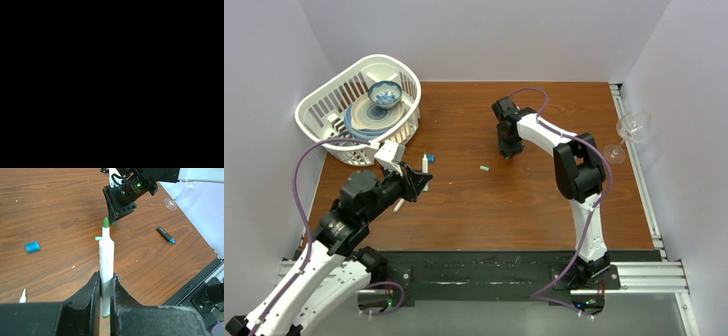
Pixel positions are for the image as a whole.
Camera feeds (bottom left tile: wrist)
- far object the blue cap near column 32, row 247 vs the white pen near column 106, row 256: blue cap
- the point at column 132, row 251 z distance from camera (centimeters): 48.5
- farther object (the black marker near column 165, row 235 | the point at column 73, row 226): black marker near column 165, row 235
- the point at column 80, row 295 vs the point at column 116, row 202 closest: point at column 80, row 295
